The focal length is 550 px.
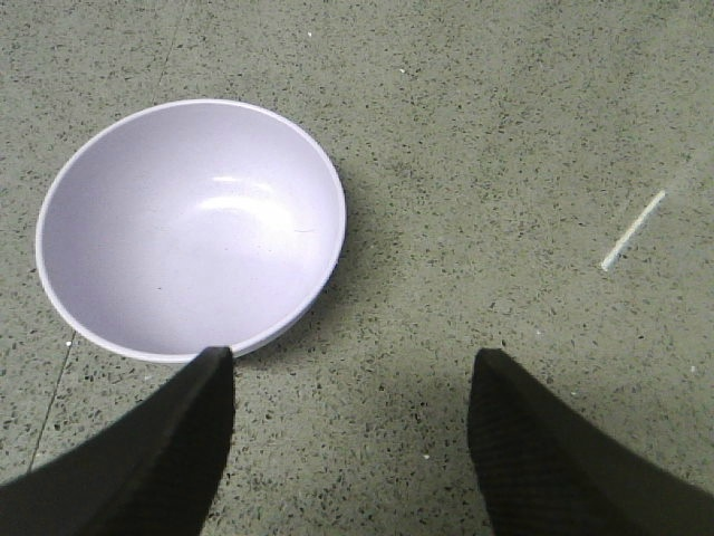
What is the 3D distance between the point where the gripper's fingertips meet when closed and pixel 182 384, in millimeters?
39

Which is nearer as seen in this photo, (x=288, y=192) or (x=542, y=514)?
(x=542, y=514)

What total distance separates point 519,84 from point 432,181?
0.104 meters

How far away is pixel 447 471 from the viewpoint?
0.256 m

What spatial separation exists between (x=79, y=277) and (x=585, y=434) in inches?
8.93

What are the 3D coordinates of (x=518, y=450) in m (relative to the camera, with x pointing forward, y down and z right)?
(0.092, 0.033, 0.027)

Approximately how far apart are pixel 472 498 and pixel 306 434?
80 mm

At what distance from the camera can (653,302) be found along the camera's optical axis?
302 millimetres

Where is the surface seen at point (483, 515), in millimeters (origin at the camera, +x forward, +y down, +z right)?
(248, 118, 56)

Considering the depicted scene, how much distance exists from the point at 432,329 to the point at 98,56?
286mm

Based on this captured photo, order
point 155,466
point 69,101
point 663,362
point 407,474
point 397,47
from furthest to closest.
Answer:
point 397,47, point 69,101, point 663,362, point 407,474, point 155,466

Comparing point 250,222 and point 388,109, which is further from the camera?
point 388,109

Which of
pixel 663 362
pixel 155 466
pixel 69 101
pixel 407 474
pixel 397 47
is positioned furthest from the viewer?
pixel 397 47

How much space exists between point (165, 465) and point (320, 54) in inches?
13.66

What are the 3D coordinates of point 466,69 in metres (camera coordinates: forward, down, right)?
(0.382, -0.124, 0.075)

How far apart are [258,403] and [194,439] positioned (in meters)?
0.183

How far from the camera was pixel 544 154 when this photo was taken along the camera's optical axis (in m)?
0.348

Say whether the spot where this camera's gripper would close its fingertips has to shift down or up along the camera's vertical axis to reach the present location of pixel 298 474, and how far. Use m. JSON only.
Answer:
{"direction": "down", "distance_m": 0.072}

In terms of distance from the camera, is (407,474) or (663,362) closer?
(407,474)

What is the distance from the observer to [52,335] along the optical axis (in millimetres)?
279

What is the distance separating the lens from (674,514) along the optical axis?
63 millimetres

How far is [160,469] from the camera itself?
0.246ft

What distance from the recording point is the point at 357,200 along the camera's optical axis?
12.81 inches

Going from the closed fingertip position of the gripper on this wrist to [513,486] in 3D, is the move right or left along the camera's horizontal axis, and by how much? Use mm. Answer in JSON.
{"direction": "right", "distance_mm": 26}

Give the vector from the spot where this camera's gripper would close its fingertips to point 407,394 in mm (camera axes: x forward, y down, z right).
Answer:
(152, 41, 24)

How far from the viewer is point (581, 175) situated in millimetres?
341

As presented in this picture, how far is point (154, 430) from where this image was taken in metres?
0.082
